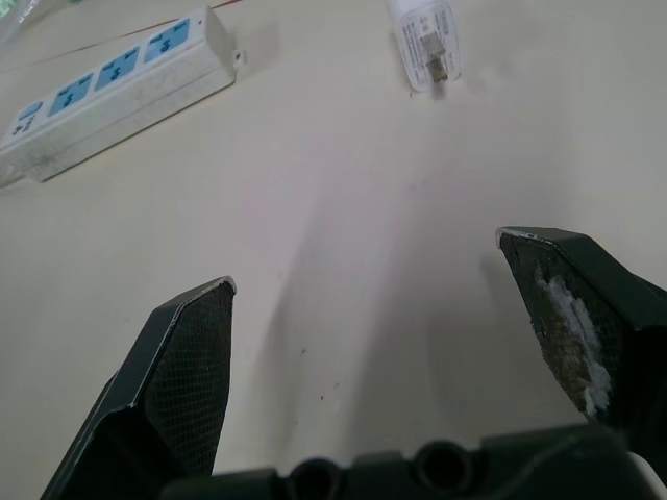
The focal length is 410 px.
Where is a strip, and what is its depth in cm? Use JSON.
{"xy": [109, 92], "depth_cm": 24.4}
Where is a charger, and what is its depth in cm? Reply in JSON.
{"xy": [424, 39], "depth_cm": 16.1}
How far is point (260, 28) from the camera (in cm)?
26.7
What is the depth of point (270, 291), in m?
0.155
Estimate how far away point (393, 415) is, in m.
0.116
